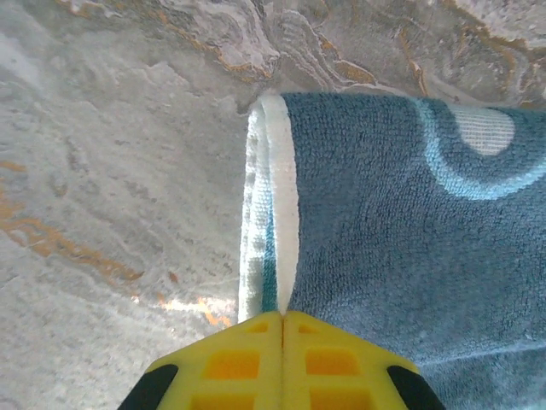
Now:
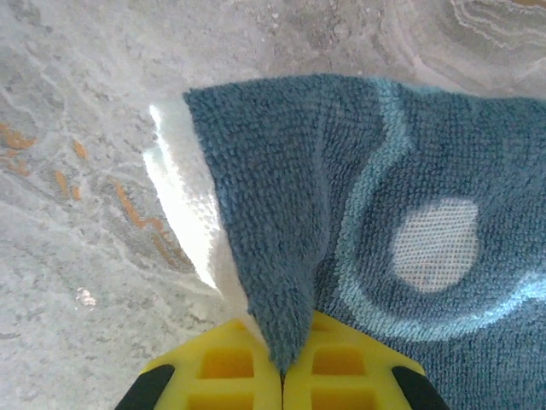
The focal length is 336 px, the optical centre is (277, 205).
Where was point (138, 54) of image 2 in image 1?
[214, 211]
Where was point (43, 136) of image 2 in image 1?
[148, 270]
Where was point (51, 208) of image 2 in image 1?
[153, 316]
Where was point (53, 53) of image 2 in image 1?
[156, 215]
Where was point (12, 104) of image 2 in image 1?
[128, 251]
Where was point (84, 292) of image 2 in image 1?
hidden
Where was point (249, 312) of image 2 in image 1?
moved
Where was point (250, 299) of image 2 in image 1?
moved
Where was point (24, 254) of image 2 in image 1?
[134, 347]
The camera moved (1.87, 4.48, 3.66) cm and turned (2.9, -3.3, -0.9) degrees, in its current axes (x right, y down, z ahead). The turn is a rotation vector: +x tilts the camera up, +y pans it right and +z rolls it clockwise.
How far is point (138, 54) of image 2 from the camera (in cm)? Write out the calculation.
In image 1: (214, 211)
Lens distortion: small
With the camera's turn undone = (214, 211) rotated by (-2.9, 3.3, 0.9) degrees = (234, 227)
Shift in y = 227 - 54 = 173 px
Pixels from centre = 227 - 205 = 22 px
Depth = (focal length × move down - pixels from centre × move ahead) / shift = (336 × 4.48 - 22 × 3.66) / 173 = (1505.28 - 80.52) / 173 = 1424.76 / 173 = 8.2 cm
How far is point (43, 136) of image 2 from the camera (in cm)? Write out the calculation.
In image 1: (148, 270)
Lens distortion: small
With the camera's turn undone = (148, 270) rotated by (-2.9, 3.3, 0.9) degrees = (167, 284)
Shift in y = 284 - 136 = 148 px
Pixels from centre = 284 - 205 = 79 px
Depth = (focal length × move down - pixels from centre × move ahead) / shift = (336 × 4.48 - 79 × 3.66) / 148 = (1505.28 - 289.14) / 148 = 1216.14 / 148 = 8.2 cm
